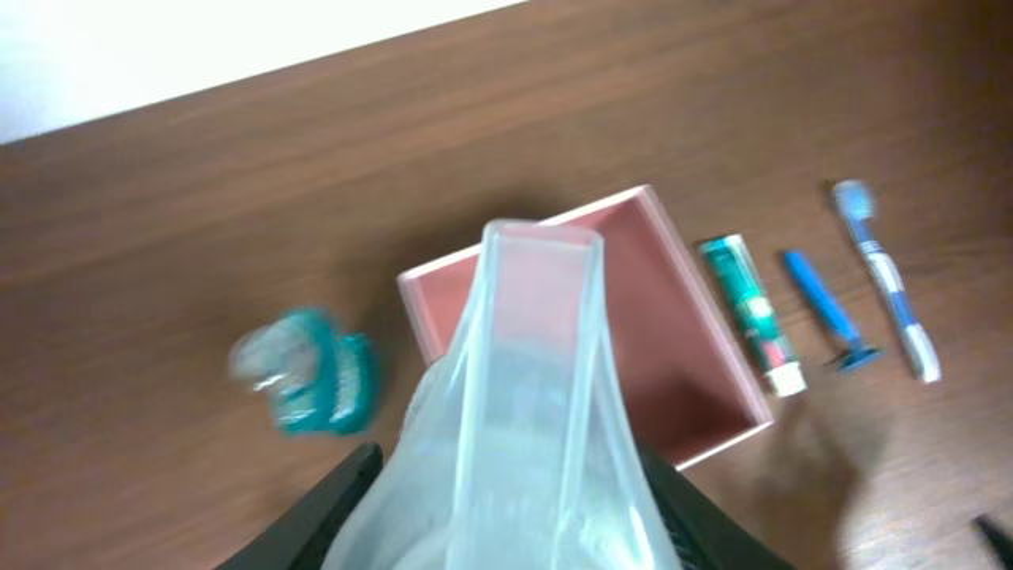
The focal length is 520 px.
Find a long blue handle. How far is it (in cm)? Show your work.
Position in the image: (808, 277)
Edge pixels: (788, 252), (853, 342)
Size in pixels = √((853 - 788)² + (342 - 252)²) = 111 px
Actual size ≈ 9.5 cm
Depth = focal length × actual size / size in pixels = 520 × 9.5 / 111 = 44.5 cm
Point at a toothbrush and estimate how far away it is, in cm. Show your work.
Position in the image: (852, 197)
Edge pixels: (845, 181), (927, 382)
Size in pixels = √((927 - 845)² + (382 - 181)²) = 217 px
Actual size ≈ 19.7 cm
Depth = focal length × actual size / size in pixels = 520 × 19.7 / 217 = 47.2 cm
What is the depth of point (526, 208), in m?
0.484
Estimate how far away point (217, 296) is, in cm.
45.1
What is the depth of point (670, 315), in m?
0.421
